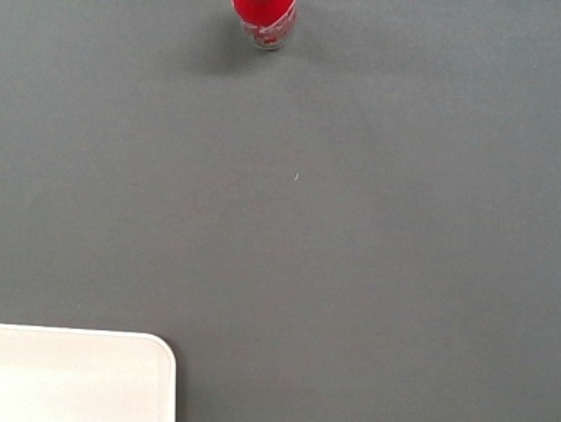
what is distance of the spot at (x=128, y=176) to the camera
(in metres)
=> Estimated at 0.568 m.
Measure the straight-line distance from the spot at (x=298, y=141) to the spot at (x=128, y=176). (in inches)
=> Roughly 6.9 in.
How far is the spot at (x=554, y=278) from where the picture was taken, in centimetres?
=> Maybe 57.4 cm.
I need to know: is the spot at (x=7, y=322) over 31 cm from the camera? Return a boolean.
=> True
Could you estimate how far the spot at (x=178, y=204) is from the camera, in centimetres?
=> I'd say 57.1 cm.
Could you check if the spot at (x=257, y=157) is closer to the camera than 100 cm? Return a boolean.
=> True
